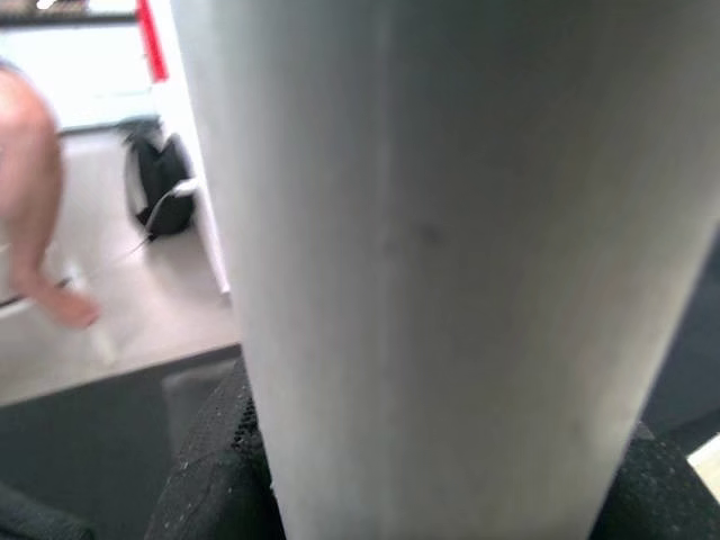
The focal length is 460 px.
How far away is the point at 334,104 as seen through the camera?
0.132 feet

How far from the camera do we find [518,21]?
0.036 meters

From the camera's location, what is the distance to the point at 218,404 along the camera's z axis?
0.222 ft

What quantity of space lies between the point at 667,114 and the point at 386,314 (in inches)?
1.27

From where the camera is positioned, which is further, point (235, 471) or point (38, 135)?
point (38, 135)

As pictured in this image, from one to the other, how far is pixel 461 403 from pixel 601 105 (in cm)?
3.4

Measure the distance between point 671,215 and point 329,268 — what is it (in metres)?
0.035

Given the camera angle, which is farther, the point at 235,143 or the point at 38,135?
the point at 38,135

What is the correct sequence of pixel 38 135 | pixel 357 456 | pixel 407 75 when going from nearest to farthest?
pixel 407 75
pixel 357 456
pixel 38 135

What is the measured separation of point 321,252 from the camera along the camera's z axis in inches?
1.83

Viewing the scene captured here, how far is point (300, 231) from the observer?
1.82 inches

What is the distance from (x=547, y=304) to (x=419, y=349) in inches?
0.56

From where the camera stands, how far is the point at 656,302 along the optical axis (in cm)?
5.1

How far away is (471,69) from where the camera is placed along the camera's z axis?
38 millimetres

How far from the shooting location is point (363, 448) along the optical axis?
58 millimetres

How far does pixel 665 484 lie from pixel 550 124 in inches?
2.07

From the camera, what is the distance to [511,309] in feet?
0.155

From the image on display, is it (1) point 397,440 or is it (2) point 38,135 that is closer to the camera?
(1) point 397,440

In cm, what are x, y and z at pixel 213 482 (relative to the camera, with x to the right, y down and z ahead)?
(-1.9, 2.8, 5.9)

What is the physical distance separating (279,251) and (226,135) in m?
0.013

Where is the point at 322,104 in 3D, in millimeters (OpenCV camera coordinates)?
(-4, -15, 40)

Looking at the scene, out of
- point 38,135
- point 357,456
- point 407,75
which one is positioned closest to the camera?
point 407,75

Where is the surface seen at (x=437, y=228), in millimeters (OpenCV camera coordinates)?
(7, -4, 44)
